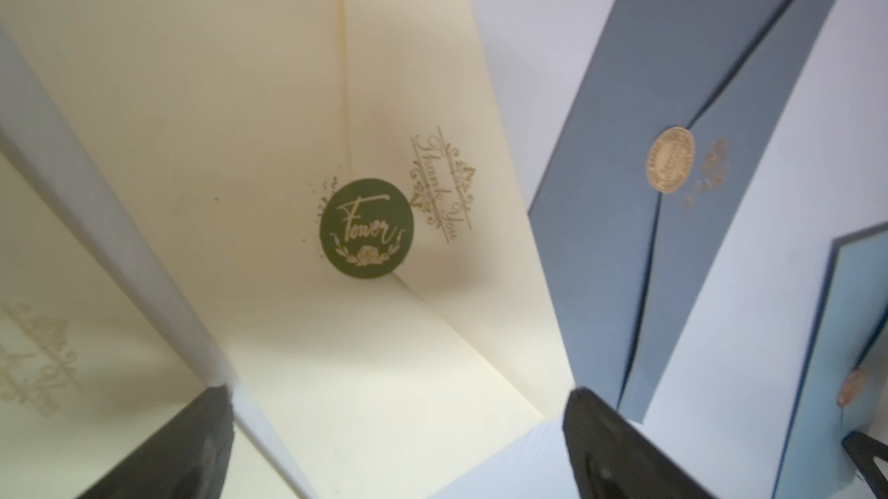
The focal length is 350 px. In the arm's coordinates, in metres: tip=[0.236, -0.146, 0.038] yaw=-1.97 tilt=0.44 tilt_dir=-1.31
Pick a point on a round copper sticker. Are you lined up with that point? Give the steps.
Round copper sticker: pixel (673, 149)
Where the gripper would land: (368, 342)
Offset right in the image ≈ 0.130 m
Offset up in the image ≈ 0.063 m
Image right, in the arm's axes = (cos(yaw), sin(yaw)) = (cos(-1.97), sin(-1.97)) = (-0.389, -0.921)
Image up, in the arm's axes = (-sin(yaw), cos(yaw)) = (0.921, -0.389)
Move = offset right × image right + offset up × image up = 0.130 × (-0.389, -0.921) + 0.063 × (0.921, -0.389) = (0.007, -0.144) m
Goal = tip + move = (0.236, -0.146) + (0.007, -0.144) = (0.243, -0.290) m
Length of the move = √(0.007² + (-0.144)²) = 0.144 m
Lined up (within 0.02 m)? 0.144 ≥ 0.02, so no
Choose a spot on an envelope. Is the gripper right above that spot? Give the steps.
Envelope: pixel (251, 48)
Where the gripper would land: (368, 342)
Offset right in the image ≈ -0.031 m
Offset up in the image ≈ 0.090 m
Image right, in the arm's axes = (cos(yaw), sin(yaw)) = (cos(-1.97), sin(-1.97)) = (-0.389, -0.921)
Image up, in the arm's axes = (-sin(yaw), cos(yaw)) = (0.921, -0.389)
Move = offset right × image right + offset up × image up = -0.031 × (-0.389, -0.921) + 0.090 × (0.921, -0.389) = (0.095, -0.006) m
Goal = tip + move = (0.236, -0.146) + (0.095, -0.006) = (0.331, -0.152) m
Length of the move = √(0.095² + (-0.006)²) = 0.095 m
Lined up (within 0.02 m)? 0.095 ≥ 0.02, so no
